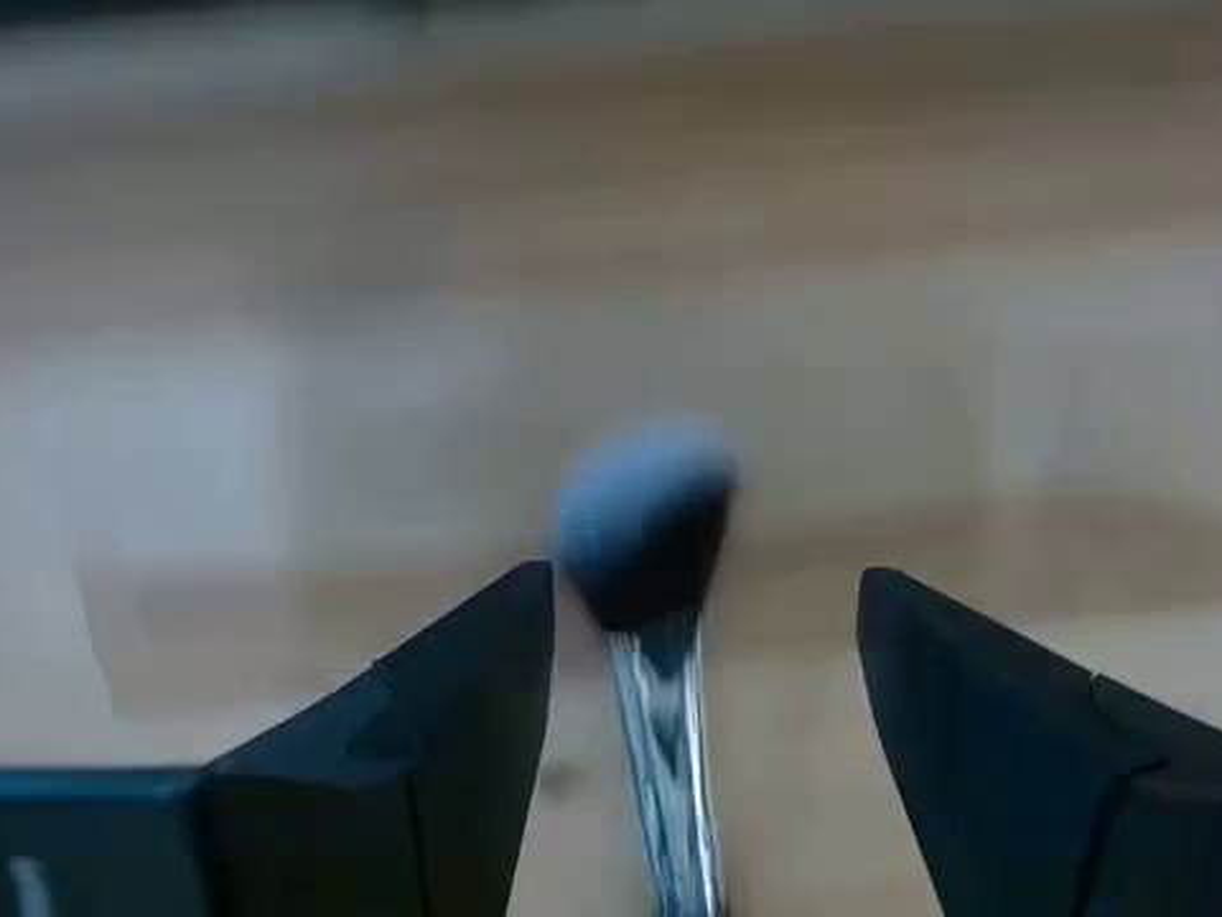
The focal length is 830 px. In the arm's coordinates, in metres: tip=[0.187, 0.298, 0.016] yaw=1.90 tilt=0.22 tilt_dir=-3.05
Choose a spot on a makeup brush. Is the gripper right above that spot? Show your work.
Makeup brush: at (647, 551)
Going straight down, the gripper lands at: (713, 589)
Error right in the picture ≈ -0.009 m
Error up in the picture ≈ 0.006 m
Picture right, in the arm's axes = (cos(yaw), sin(yaw)) = (cos(1.90), sin(1.90)) = (-0.323, 0.946)
Picture up, in the arm's axes = (-sin(yaw), cos(yaw)) = (-0.946, -0.323)
Move = error right · picture right + error up · picture up = -0.009 · (-0.323, 0.946) + 0.006 · (-0.946, -0.323) = (-0.003, -0.010) m
New position = tip + move = (0.187, 0.298) + (-0.003, -0.010) = (0.184, 0.288) m
Distance to move = √((-0.003)² + (-0.010)²) = 0.010 m
Lined up (within 0.02 m)? 0.010 < 0.02, so yes
